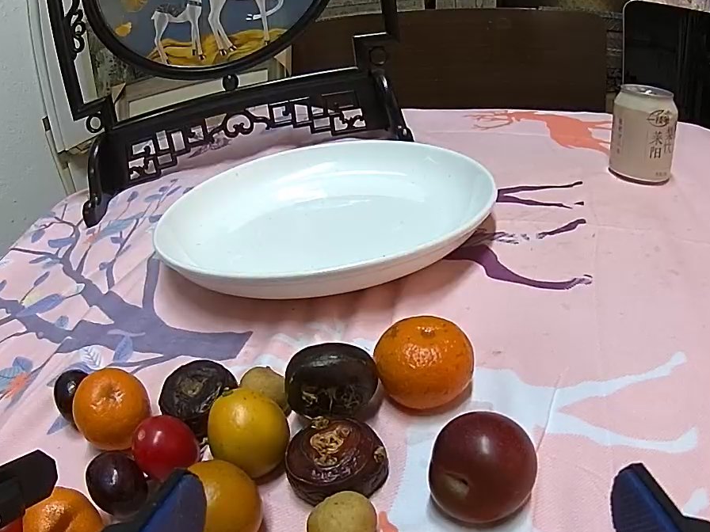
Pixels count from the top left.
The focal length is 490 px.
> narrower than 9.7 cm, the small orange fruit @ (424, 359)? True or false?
True
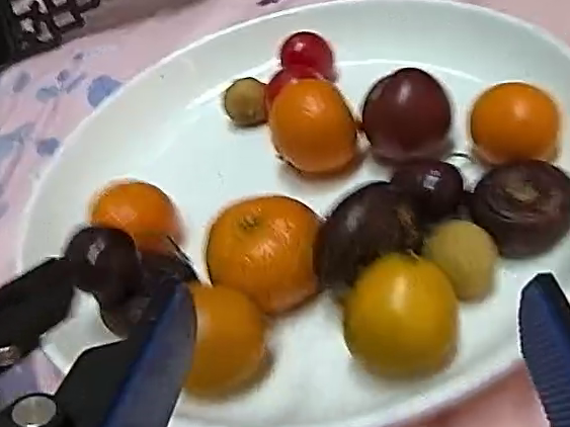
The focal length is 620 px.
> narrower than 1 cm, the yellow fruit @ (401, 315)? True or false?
False
